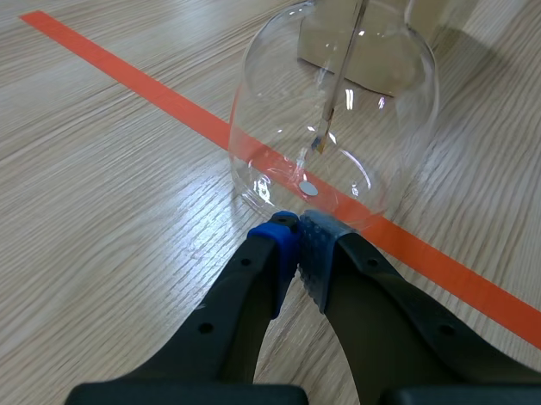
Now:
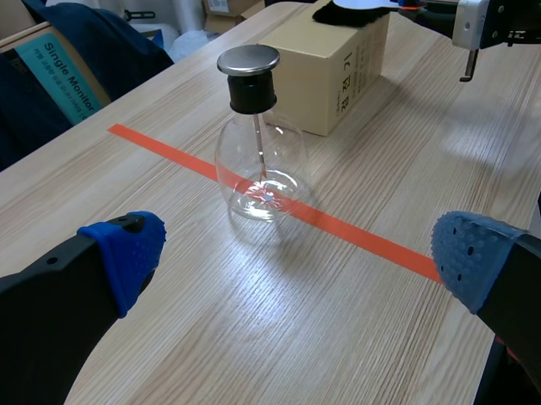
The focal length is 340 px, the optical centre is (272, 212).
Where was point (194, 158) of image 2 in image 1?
[172, 93]
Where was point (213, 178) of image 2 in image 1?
[207, 134]
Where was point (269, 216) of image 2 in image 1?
hidden
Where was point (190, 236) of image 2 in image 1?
[154, 243]
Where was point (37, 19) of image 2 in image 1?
out of view
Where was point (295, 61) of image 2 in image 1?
out of view
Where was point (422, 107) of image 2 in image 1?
[532, 85]
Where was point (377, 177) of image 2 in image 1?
[493, 183]
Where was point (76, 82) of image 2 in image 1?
out of view
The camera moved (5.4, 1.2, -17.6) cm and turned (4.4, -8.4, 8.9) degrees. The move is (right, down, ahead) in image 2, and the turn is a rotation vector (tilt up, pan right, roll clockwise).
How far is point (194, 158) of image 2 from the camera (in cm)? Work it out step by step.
Same point in image 1: (172, 93)
Lens distortion: small
Without the rotation = (172, 93) rotated by (-4.4, 8.4, -8.9) degrees = (212, 137)
Disparity in y = 137 - 158 = -21 px
Pixels from centre = 137 - 212 = -75 px
Depth = (focal length * move down - pixels from centre * move ahead) / disparity = (340 * 1.2 - (-75) * (-17.6)) / (-21) = (408 - 1320) / (-21) = -912 / (-21) = 43.4 cm
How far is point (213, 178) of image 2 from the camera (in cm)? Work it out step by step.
Same point in image 1: (207, 134)
Lens distortion: small
Without the rotation = (207, 134) rotated by (-4.4, 8.4, -8.9) degrees = (249, 169)
Disparity in x = 249 - 213 = 36 px
Pixels from centre = 249 - 272 = -23 px
Depth = (focal length * move right - pixels from centre * move ahead) / disparity = (340 * 5.4 - (-23) * (-17.6)) / 36 = (1836 - 404.8) / 36 = 1431.2 / 36 = 39.8 cm
